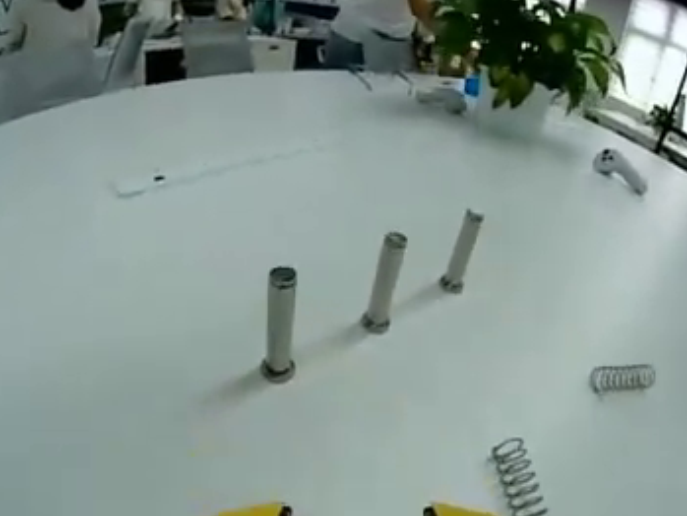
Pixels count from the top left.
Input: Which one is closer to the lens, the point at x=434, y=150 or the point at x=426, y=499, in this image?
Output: point at x=426, y=499
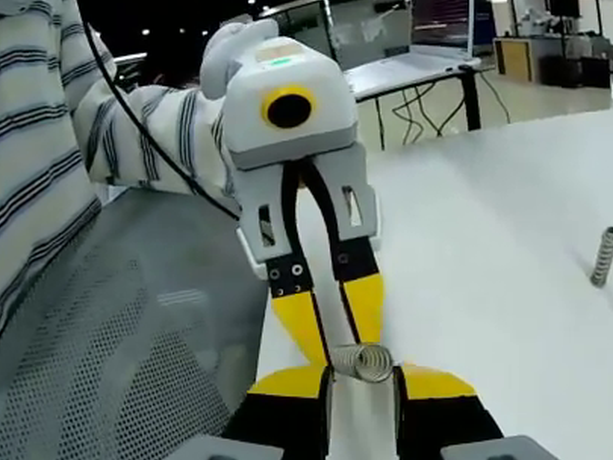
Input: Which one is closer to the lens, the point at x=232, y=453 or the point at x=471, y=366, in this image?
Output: point at x=232, y=453
